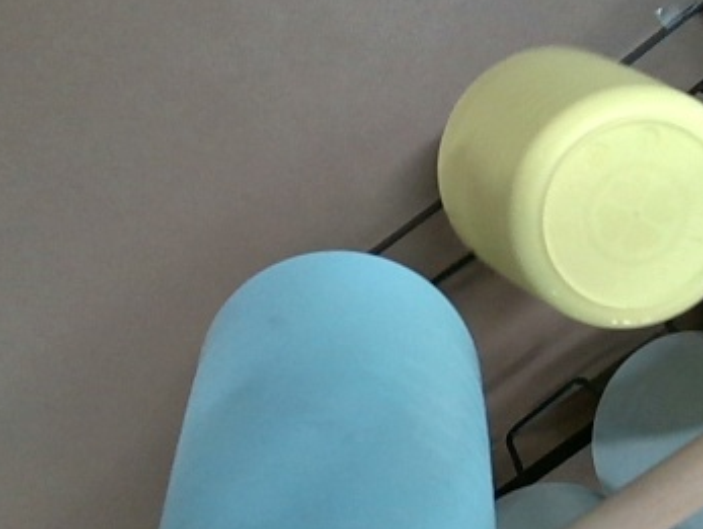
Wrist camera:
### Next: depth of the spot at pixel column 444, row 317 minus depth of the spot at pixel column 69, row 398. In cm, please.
around -18.5 cm

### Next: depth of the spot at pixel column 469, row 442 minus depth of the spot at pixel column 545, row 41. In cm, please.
around -18.0 cm

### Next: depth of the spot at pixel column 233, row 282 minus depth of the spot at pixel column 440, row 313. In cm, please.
around 17.3 cm

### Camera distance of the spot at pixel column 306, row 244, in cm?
around 34.4 cm

